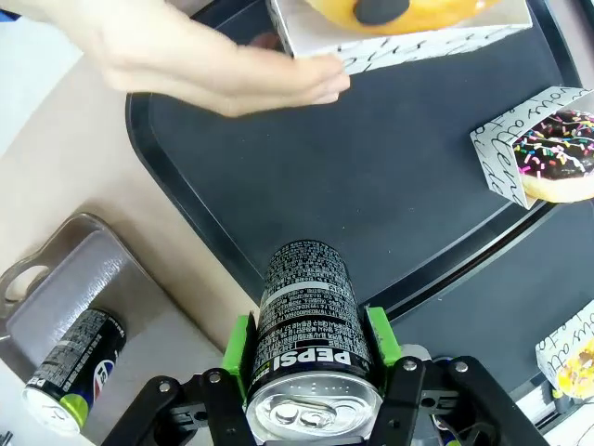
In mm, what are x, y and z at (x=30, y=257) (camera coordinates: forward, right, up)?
(224, -229, -26)

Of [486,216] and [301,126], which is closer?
[301,126]

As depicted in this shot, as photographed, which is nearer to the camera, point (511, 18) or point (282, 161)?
point (511, 18)

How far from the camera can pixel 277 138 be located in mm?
223

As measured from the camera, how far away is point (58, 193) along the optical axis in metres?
0.232

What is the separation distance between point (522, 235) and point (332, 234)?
17.9 cm

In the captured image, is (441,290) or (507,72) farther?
(441,290)

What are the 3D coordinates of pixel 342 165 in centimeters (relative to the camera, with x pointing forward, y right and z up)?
(23.2, 3.2, 4.3)

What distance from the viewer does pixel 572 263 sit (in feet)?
0.901

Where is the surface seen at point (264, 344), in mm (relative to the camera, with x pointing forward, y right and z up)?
(127, -13, -46)

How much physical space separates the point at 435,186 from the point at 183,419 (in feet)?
0.736

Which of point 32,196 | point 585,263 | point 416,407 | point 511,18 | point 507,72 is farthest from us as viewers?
point 585,263

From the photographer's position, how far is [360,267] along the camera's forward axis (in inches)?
10.30

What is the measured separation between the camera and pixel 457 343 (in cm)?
30.1

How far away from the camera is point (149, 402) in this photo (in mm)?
90

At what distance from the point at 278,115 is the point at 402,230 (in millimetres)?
126

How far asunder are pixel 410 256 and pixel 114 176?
9.50 inches

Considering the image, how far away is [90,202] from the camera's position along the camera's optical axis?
23.6 cm

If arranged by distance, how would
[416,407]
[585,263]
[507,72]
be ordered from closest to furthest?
[416,407]
[507,72]
[585,263]

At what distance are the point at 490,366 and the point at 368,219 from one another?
248 mm

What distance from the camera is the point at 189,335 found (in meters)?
0.281

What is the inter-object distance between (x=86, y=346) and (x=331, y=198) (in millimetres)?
223

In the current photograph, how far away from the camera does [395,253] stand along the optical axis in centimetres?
25.9
